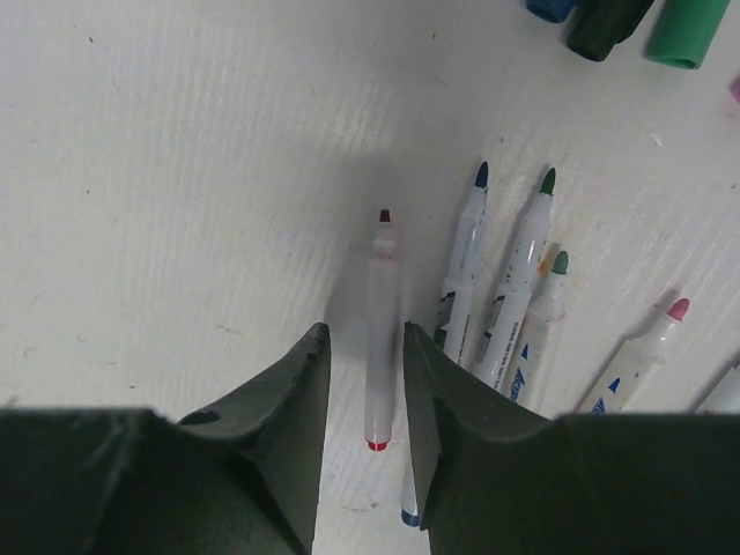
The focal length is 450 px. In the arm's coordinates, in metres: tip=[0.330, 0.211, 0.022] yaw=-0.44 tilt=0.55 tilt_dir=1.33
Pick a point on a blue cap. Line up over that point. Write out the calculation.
Blue cap: at (405, 515)
Spot straight below the gripper: (368, 329)
Error right in the picture ≈ 0.015 m
Error up in the picture ≈ -0.077 m
Picture right, in the arm's axes = (cos(yaw), sin(yaw)) = (cos(-0.44), sin(-0.44)) = (0.905, -0.426)
Picture up, in the arm's axes = (-sin(yaw), cos(yaw)) = (0.426, 0.905)
Move = error right × picture right + error up × picture up = 0.015 × (0.905, -0.426) + (-0.077) × (0.426, 0.905) = (-0.019, -0.076) m
Goal = tip + move = (0.330, 0.211) + (-0.019, -0.076) = (0.311, 0.135) m
Length of the move = √((-0.019)² + (-0.076)²) = 0.078 m
Lined up already (within 0.02 m)? 0.078 ≥ 0.02, so no
